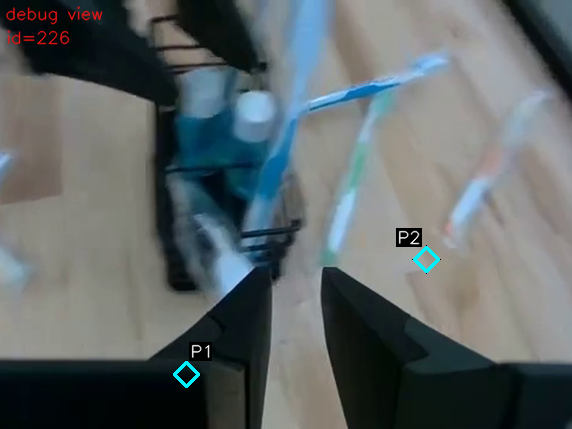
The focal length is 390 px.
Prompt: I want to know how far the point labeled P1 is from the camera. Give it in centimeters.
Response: Maybe 3.4 centimeters.

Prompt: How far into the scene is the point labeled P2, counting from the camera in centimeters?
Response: Roughly 31.3 centimeters.

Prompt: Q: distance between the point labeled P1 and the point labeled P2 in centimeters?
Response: It comes to 30.4 centimeters.

